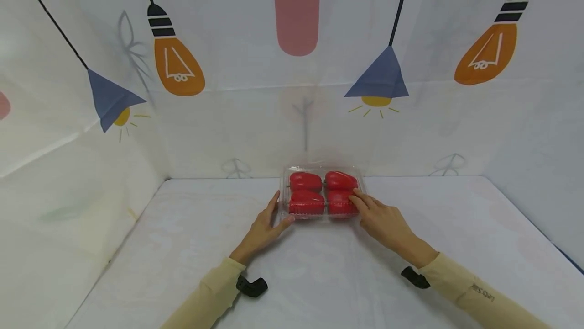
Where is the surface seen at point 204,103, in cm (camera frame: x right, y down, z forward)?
(-20.3, -15.9, 48.5)

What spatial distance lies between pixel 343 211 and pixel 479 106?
16.75 inches

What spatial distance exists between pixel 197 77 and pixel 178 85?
0.049 metres

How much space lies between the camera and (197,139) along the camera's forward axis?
1.827 ft

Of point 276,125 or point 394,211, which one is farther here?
point 276,125

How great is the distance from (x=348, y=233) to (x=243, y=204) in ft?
0.962

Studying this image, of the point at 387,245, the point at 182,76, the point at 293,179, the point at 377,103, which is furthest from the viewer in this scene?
the point at 293,179

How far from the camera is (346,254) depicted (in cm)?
46.5

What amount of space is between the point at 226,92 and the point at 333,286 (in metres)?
0.500

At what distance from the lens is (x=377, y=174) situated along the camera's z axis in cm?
63.6

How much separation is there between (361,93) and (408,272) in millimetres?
423

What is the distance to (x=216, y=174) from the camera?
64.7cm

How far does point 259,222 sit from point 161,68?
417 mm

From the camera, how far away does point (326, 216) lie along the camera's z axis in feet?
1.732

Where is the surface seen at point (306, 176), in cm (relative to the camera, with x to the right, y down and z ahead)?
(3.9, 3.4, 57.2)

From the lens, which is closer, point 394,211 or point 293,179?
point 394,211

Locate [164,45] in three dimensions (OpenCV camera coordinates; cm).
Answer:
(-24.4, -25.3, 39.8)

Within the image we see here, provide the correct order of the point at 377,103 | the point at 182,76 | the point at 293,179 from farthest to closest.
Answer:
the point at 293,179
the point at 377,103
the point at 182,76

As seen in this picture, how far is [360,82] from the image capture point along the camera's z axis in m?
0.449

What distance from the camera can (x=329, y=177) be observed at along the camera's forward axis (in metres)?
0.581

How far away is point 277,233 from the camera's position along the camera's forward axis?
1.537ft

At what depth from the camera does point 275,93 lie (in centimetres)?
46.5

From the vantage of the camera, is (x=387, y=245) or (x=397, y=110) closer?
(x=387, y=245)
